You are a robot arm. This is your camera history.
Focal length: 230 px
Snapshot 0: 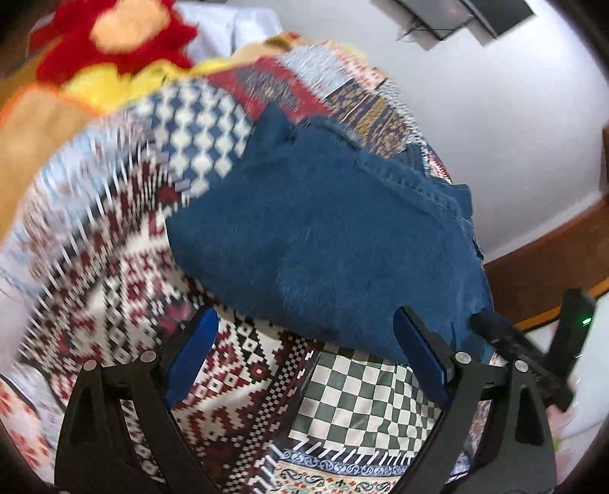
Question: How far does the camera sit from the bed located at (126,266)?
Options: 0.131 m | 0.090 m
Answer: 0.131 m

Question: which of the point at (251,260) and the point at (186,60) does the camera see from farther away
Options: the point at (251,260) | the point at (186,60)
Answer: the point at (186,60)

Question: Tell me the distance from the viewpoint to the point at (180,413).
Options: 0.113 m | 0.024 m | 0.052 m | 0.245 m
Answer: 0.113 m

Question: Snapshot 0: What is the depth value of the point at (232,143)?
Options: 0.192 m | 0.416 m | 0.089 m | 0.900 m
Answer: 0.192 m

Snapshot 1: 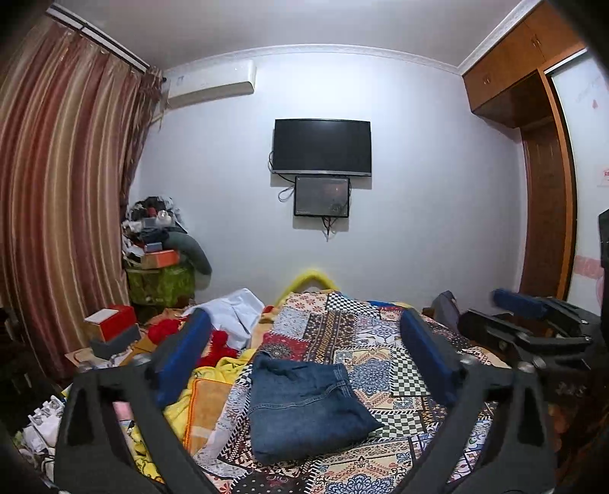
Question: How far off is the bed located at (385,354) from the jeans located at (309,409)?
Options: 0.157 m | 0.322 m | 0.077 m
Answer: 0.322 m

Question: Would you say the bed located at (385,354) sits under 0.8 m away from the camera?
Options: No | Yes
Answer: Yes

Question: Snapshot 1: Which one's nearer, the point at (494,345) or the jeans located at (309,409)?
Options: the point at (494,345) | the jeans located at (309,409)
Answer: the point at (494,345)

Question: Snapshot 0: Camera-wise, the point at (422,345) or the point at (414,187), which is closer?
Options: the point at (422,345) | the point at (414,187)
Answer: the point at (422,345)

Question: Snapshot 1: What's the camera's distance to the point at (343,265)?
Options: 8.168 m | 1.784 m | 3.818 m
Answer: 1.784 m

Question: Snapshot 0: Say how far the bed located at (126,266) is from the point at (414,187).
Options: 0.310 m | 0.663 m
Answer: 0.310 m

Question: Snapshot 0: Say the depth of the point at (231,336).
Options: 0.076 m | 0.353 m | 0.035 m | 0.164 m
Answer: 0.164 m

